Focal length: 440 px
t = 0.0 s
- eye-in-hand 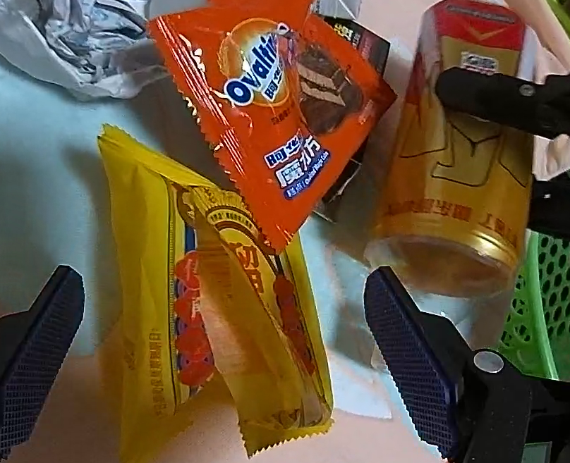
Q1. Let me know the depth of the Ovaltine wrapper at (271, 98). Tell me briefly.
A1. Estimated at 13.9 cm.

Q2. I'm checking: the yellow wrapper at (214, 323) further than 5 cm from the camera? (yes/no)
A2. yes

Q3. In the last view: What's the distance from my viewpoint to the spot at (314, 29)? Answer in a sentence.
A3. The depth is 17.4 cm.

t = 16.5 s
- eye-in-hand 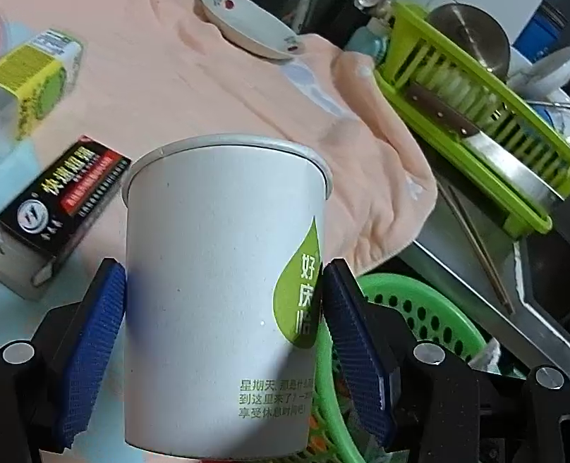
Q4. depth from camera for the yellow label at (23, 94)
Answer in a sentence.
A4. That's 23.3 cm.

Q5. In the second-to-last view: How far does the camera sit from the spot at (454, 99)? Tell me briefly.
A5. Roughly 15.4 cm from the viewpoint.

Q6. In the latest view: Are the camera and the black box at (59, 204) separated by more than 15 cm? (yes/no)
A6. yes

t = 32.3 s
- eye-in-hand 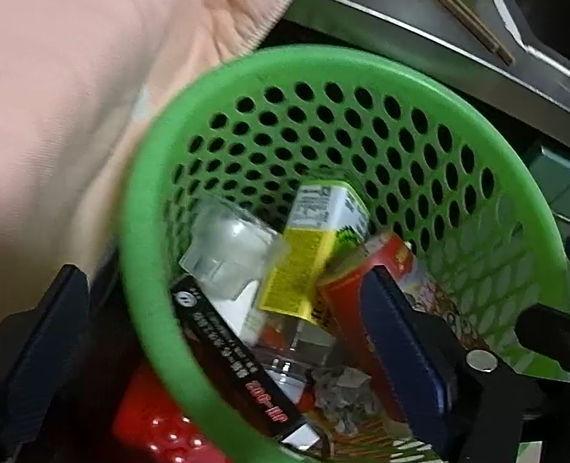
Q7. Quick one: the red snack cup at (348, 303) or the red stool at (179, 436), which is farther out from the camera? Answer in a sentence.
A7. The more distant is the red stool.

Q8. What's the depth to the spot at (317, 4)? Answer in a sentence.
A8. It's roughly 26.4 cm from the lens.

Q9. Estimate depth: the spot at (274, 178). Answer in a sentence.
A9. It's roughly 34.7 cm from the lens.

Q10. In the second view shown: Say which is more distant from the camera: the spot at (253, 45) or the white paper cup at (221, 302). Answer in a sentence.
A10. I think the spot at (253, 45).

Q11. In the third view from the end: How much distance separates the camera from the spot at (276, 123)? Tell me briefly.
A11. Looks like 14.2 cm.

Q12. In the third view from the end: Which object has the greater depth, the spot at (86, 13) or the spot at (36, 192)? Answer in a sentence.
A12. The spot at (36, 192) sits farther back.

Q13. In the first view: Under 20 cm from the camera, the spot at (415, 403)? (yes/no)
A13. yes

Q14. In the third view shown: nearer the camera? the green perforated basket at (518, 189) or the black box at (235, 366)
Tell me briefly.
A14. The black box, it seems.

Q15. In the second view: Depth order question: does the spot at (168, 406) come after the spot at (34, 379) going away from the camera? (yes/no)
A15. yes

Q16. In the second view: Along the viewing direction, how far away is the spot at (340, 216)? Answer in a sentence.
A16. The depth is 42.3 cm.

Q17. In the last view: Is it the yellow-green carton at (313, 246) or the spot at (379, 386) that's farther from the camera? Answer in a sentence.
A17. The yellow-green carton at (313, 246) is further away.

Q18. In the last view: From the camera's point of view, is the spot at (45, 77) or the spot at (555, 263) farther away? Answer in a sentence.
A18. The spot at (555, 263) is more distant.

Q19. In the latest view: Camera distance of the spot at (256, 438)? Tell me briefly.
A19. Somewhere near 14.9 cm.

